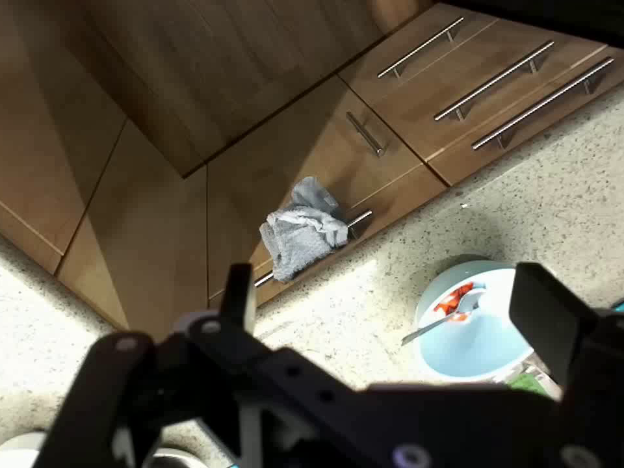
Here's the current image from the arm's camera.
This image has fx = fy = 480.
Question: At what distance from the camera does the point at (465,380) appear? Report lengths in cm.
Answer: around 68.8 cm

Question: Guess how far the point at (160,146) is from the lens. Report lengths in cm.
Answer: around 133.8 cm

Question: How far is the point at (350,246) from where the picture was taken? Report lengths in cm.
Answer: around 67.2 cm

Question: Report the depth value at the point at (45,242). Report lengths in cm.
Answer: around 62.8 cm

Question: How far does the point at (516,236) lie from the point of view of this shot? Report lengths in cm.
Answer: around 64.7 cm

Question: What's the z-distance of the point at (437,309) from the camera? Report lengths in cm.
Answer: around 66.0 cm

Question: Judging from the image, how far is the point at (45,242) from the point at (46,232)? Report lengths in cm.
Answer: around 2.0 cm

